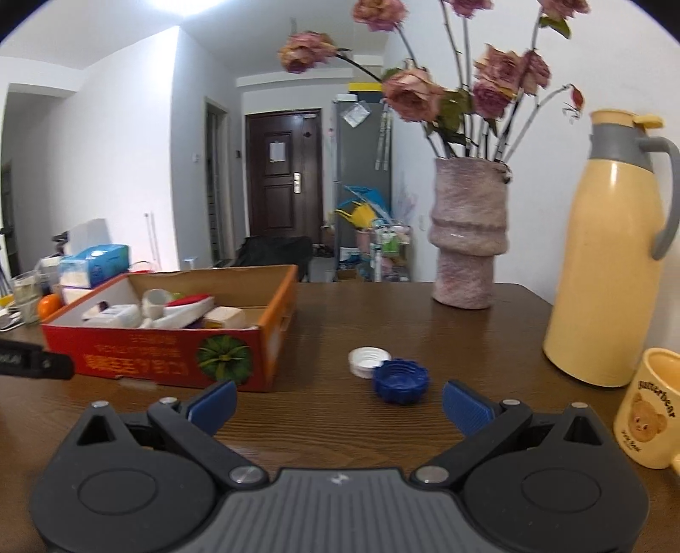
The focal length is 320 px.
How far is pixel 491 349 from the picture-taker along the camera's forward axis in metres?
0.365

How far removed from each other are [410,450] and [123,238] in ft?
10.586

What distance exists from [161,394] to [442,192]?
1.516 ft

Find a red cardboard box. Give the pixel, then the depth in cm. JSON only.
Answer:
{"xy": [170, 362], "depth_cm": 28.1}

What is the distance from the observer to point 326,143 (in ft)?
13.757

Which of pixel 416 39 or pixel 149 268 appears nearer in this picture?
pixel 416 39

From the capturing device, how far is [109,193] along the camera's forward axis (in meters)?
2.315

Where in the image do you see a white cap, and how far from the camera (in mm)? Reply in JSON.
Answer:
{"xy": [369, 360], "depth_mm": 328}

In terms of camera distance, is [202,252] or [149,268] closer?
[149,268]

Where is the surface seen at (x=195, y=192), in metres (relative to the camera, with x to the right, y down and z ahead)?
(-1.526, -1.199, 2.901)

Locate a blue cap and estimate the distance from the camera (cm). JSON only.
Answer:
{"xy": [401, 379], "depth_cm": 28.9}

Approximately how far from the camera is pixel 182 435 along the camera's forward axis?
6.7 cm

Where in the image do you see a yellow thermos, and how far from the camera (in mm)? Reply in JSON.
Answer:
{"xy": [611, 255], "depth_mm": 230}

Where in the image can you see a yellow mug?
(650, 415)

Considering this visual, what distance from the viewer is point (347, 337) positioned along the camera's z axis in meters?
0.406

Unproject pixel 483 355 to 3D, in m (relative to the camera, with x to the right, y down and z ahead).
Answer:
(0.171, 0.058, 0.354)

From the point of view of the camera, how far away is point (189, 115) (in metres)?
2.480

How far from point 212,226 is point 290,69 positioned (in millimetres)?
3593

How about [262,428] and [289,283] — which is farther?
[289,283]

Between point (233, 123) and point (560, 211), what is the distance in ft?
14.622

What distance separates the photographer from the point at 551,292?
0.605 meters

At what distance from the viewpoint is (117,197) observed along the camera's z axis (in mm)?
2335
